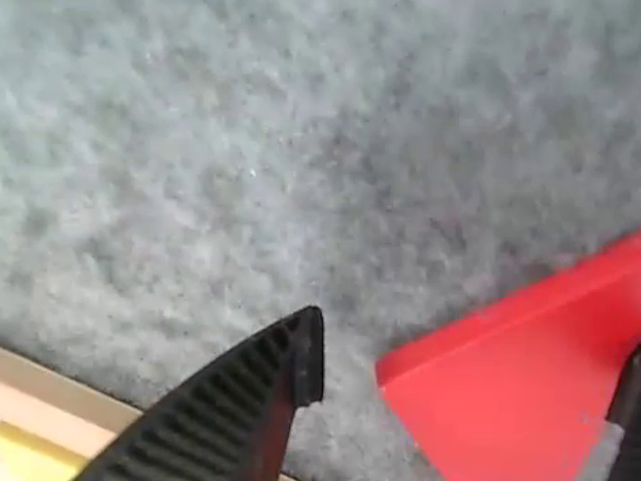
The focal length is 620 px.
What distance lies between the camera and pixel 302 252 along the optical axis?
12.6 centimetres

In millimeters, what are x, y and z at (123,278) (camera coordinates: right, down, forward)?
(-41, 8, 132)

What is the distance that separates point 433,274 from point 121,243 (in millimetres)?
64

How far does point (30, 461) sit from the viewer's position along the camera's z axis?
144mm

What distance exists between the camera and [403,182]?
0.387 ft

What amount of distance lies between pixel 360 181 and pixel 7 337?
0.281 feet

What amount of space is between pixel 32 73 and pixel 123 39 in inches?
0.74

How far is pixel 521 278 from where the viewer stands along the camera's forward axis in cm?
12.3

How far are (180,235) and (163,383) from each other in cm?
3.8

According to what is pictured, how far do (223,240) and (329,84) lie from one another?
0.038 metres

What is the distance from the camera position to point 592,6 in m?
0.102

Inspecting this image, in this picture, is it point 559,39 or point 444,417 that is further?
point 444,417

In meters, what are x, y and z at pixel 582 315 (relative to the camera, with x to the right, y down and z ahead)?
(0.052, 0.015, 0.119)

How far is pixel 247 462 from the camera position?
0.291ft

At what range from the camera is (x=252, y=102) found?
11.4 cm

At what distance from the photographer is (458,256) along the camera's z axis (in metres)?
0.123

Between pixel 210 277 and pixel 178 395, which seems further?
pixel 210 277

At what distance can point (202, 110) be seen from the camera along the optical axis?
0.116m

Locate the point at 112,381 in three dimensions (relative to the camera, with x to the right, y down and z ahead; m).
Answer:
(-0.047, 0.032, 0.144)

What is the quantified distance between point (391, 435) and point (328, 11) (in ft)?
0.306
